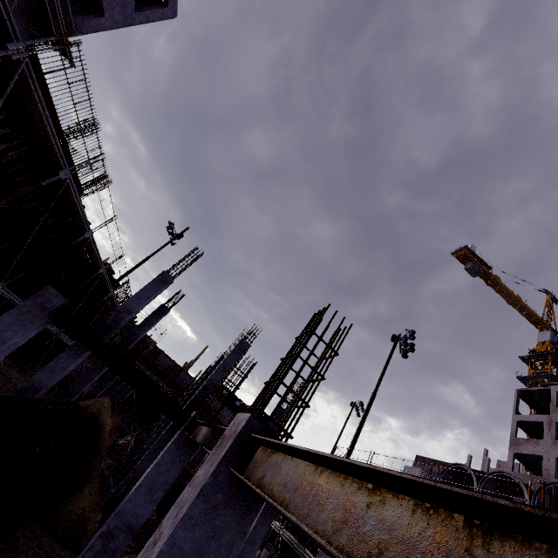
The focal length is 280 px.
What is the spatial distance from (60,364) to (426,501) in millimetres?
13191

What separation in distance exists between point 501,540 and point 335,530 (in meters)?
0.81

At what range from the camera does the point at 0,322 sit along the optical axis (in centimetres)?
650

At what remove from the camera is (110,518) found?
240 inches

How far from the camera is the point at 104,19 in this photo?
13.6 meters

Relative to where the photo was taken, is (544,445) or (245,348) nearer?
(245,348)

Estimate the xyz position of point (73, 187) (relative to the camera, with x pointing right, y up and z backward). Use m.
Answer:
(-7.93, 3.52, -10.77)

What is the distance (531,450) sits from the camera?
101ft

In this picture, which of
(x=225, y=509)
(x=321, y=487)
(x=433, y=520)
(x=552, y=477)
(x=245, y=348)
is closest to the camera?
(x=433, y=520)

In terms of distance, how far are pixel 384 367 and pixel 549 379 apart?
44250mm

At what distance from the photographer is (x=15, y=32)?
20.7ft

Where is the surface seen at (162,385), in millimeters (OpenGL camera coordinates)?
(-9621, -8829, -23062)

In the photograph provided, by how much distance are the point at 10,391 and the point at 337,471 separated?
1658 cm

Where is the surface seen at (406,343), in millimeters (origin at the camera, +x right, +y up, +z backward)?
(10007, -5021, -21859)

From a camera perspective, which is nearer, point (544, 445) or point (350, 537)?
point (350, 537)

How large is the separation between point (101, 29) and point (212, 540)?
2026 cm

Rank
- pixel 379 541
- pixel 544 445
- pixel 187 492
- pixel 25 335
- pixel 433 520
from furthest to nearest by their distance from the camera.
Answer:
1. pixel 544 445
2. pixel 25 335
3. pixel 187 492
4. pixel 379 541
5. pixel 433 520

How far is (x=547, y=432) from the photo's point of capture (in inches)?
1214

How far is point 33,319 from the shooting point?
22.2ft

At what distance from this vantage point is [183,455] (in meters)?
6.79

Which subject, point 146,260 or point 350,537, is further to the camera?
point 146,260

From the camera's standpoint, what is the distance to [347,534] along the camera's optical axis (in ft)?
4.38

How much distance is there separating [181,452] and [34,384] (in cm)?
729
